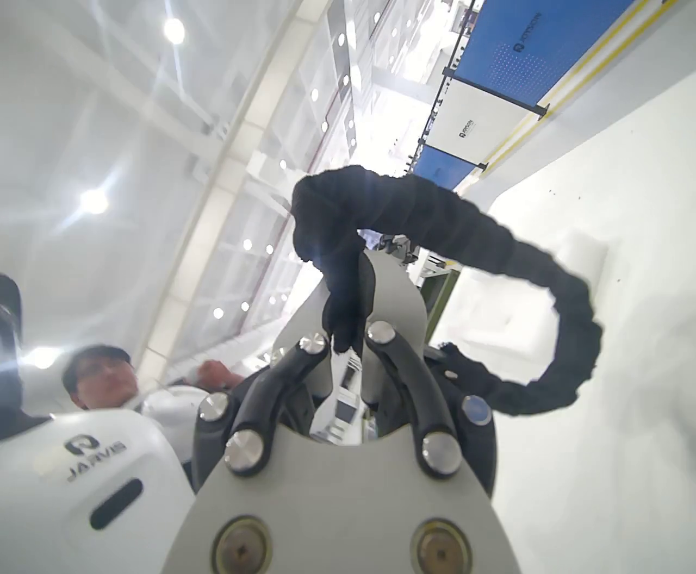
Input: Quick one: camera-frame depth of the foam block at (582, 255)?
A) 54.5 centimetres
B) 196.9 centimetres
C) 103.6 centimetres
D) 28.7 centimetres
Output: D)
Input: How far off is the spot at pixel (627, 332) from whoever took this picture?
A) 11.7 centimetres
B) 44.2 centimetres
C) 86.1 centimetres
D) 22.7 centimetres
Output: D)
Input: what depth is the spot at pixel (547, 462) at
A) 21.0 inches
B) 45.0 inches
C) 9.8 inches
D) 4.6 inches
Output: C)
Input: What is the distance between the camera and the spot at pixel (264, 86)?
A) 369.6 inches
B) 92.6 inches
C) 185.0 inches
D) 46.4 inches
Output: C)
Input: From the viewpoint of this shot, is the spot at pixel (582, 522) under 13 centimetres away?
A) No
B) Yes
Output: A)
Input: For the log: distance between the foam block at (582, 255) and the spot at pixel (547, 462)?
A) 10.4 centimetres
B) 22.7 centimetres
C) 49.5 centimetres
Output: B)
